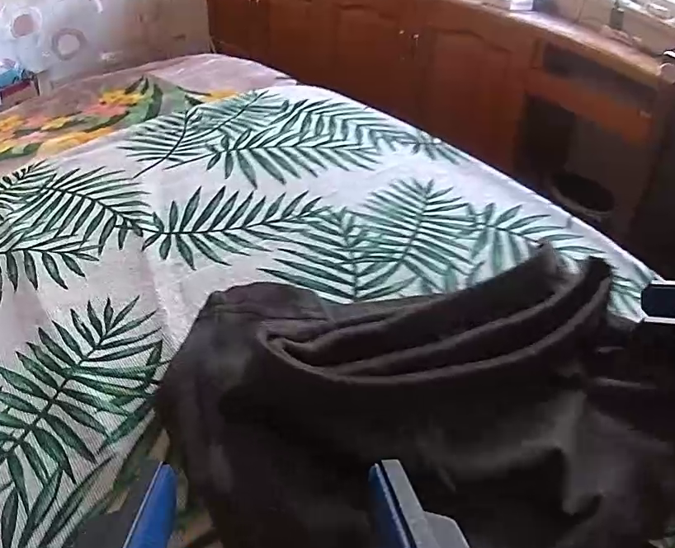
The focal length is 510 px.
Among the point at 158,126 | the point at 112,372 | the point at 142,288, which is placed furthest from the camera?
the point at 158,126

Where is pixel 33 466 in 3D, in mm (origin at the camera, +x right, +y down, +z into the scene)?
(-103, 63, 143)

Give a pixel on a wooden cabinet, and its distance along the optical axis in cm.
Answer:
[417, 44], 125.8 cm

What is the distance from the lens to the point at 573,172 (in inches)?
53.87

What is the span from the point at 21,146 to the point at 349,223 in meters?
0.863

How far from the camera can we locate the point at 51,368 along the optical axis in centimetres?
17.5

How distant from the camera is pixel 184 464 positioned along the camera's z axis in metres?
0.146

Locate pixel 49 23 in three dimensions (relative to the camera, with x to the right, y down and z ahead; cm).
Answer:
(-92.4, -89.8, 138.5)

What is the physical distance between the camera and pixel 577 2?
46.09 inches

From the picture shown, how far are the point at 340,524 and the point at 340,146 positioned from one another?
255mm

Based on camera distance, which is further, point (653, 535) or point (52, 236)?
point (52, 236)

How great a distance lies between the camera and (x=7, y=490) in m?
0.133

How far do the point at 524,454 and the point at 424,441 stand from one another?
31 mm

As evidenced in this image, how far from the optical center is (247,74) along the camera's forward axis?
3.551 ft

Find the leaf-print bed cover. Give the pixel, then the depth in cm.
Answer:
(21, 307), 20.1 cm

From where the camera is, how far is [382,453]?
0.129 metres

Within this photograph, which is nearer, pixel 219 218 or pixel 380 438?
pixel 380 438

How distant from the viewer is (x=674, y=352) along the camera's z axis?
6.19 inches

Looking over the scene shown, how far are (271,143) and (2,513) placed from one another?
0.266 m
